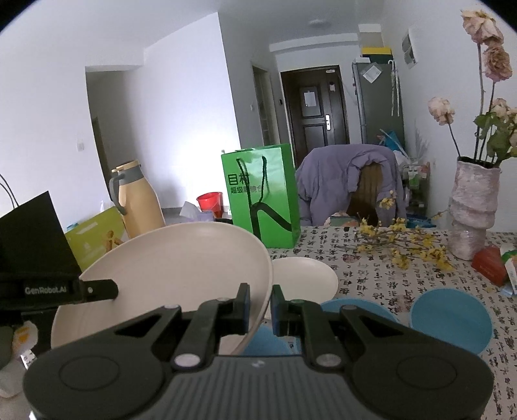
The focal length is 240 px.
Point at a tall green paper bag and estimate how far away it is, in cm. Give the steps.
Location: (261, 181)
Edges: (255, 148), (271, 247)
Apparent size = sqrt((271 - 255)**2 + (247 - 148)**2) = 100 px
Real size ~ 28.4 cm
Distance from the camera = focal length * real size / apparent size = 240 * 28.4 / 100 = 68.2 cm
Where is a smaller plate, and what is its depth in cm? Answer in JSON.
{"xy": [306, 279], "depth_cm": 54.3}
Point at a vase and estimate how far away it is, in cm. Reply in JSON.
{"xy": [464, 238], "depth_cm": 44.4}
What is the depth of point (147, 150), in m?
3.457
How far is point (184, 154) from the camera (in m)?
3.236
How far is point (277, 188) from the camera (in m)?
0.620
